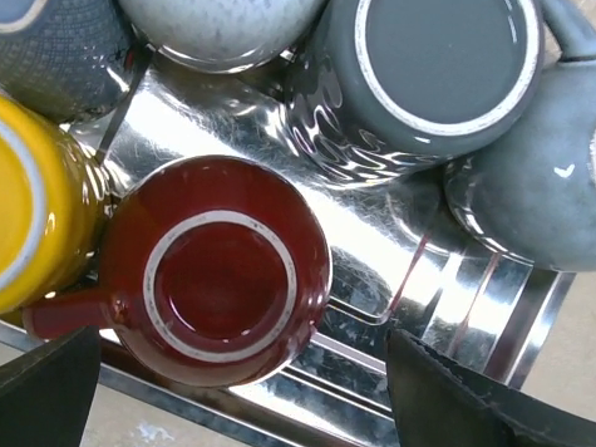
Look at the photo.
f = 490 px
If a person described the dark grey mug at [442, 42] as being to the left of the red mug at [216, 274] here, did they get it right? no
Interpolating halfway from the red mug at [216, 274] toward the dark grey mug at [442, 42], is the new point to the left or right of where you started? right
